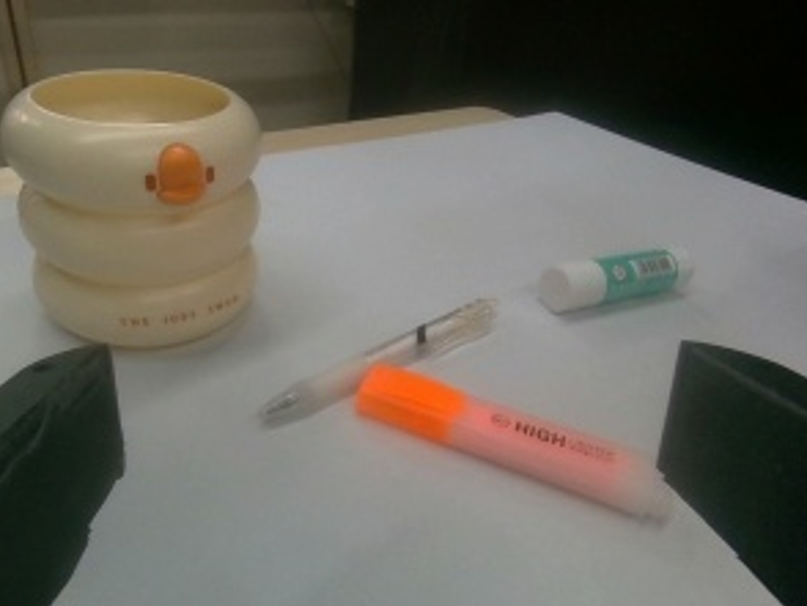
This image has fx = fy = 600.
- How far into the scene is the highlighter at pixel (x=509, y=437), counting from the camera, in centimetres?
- 22.7 centimetres
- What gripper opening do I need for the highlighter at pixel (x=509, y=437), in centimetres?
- 2.3 centimetres
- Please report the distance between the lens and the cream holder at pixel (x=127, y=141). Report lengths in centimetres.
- 21.1 centimetres
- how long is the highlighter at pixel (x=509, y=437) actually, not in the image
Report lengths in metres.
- 0.120 metres
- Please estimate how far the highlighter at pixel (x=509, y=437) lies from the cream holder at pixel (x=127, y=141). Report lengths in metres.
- 0.178 metres
